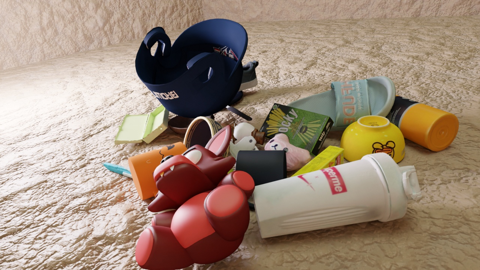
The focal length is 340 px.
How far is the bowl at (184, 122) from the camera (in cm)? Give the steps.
Edges: (169, 120), (213, 119)
Real span across the line of sight ≈ 11.0 cm
Apparent span = √((213 - 169)² + (120 - 119)²) = 44 px
Depth = focal length × real span / apparent span = 340 × 11.0 / 44 = 85.0 cm
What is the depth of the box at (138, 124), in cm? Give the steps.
Edges: (115, 137), (168, 122)
Real span across the line of sight ≈ 14.2 cm
Apparent span = √((168 - 115)² + (137 - 122)²) = 55 px
Depth = focal length × real span / apparent span = 340 × 14.2 / 55 = 87.8 cm
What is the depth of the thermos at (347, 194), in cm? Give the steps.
Edges: (254, 208), (418, 181)
Real span across the line of sight ≈ 22.9 cm
Apparent span = √((418 - 254)² + (208 - 181)²) = 166 px
Depth = focal length × real span / apparent span = 340 × 22.9 / 166 = 46.9 cm
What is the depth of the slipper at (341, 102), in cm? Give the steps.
Edges: (291, 107), (387, 77)
Real span across the line of sight ≈ 21.5 cm
Apparent span = √((387 - 291)² + (107 - 77)²) = 101 px
Depth = focal length × real span / apparent span = 340 × 21.5 / 101 = 72.4 cm
